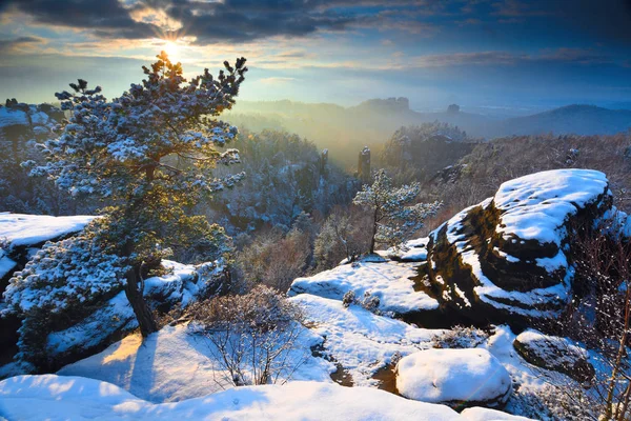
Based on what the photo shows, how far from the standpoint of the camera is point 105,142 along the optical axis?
7527 millimetres

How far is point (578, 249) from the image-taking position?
11.0 metres

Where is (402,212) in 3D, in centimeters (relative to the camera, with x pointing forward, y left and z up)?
(2302, -691, -13)

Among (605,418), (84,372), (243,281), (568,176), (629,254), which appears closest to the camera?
(605,418)

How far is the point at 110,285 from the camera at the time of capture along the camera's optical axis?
8.04 metres

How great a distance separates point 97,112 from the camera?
7.64m

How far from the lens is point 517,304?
10.4 metres

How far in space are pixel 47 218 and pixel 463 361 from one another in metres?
19.2

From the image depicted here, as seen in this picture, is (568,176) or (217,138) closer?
(217,138)

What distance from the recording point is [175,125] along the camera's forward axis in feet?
27.2

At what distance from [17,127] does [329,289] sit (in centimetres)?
8238

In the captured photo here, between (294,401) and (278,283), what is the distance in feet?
95.2

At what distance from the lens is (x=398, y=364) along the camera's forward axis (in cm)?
912

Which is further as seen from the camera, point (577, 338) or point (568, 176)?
point (568, 176)

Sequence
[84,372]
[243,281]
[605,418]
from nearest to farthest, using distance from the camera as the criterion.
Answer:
[605,418], [84,372], [243,281]

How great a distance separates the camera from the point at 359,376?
9.36 metres

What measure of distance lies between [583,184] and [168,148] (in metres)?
16.8

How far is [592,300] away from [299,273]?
108ft

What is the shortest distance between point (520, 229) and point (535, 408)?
627cm

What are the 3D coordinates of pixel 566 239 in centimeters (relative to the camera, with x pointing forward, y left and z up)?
(1109, -962, -111)

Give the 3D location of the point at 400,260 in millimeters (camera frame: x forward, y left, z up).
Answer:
(21594, -6326, -3733)

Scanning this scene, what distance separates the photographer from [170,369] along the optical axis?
9125mm

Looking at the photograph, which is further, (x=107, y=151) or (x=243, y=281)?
(x=243, y=281)
